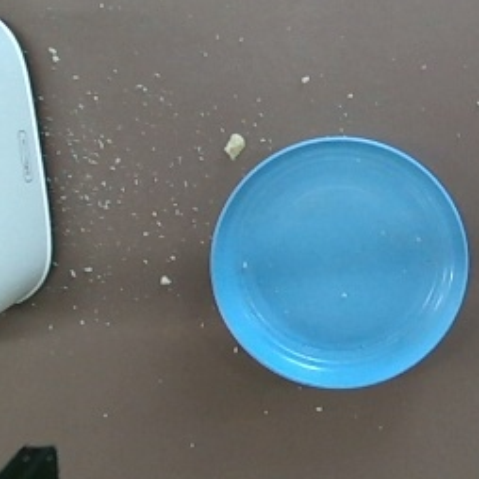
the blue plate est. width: 20cm
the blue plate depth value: 58cm
